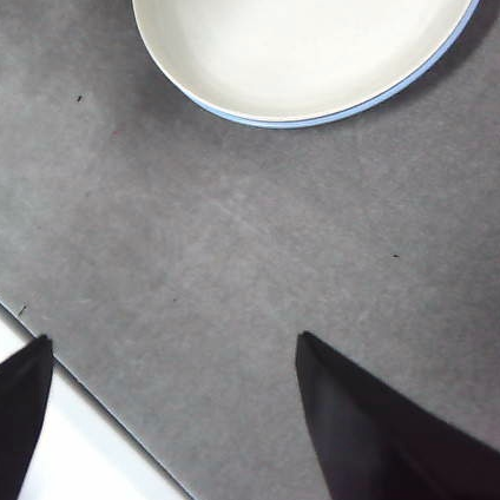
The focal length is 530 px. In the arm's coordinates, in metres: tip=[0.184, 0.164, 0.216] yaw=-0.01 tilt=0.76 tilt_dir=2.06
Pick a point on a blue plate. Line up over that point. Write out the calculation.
Blue plate: at (447, 46)
Spot straight below the gripper: (316, 368)
Offset right in the picture ≈ 0.081 m
Offset up in the picture ≈ 0.160 m
Picture right, in the arm's axes = (cos(yaw), sin(yaw)) = (cos(-0.01), sin(-0.01)) = (1.000, -0.010)
Picture up, in the arm's axes = (-sin(yaw), cos(yaw)) = (0.010, 1.000)
Move = offset right × picture right + offset up × picture up = 0.081 × (1.000, -0.010) + 0.160 × (0.010, 1.000) = (0.083, 0.159) m
Goal = tip + move = (0.184, 0.164) + (0.083, 0.159) = (0.267, 0.323) m
Length of the move = √(0.083² + 0.159²) = 0.179 m
Lined up to begin with (within 0.02 m)? 0.179 ≥ 0.02, so no
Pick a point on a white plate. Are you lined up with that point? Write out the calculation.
White plate: at (304, 19)
Spot straight below the gripper: (316, 368)
Offset right in the picture ≈ 0.009 m (measured in the arm's xy plane; from this camera angle, the point appears left of the landing spot)
Offset up in the picture ≈ 0.208 m
Picture right, in the arm's axes = (cos(yaw), sin(yaw)) = (cos(-0.01), sin(-0.01)) = (1.000, -0.010)
Picture up, in the arm's axes = (-sin(yaw), cos(yaw)) = (0.010, 1.000)
Move = offset right × picture right + offset up × picture up = 0.009 × (1.000, -0.010) + 0.208 × (0.010, 1.000) = (0.011, 0.208) m
Goal = tip + move = (0.184, 0.164) + (0.011, 0.208) = (0.195, 0.372) m
Length of the move = √(0.011² + 0.208²) = 0.208 m
Lined up (within 0.02 m)? 0.208 ≥ 0.02, so no
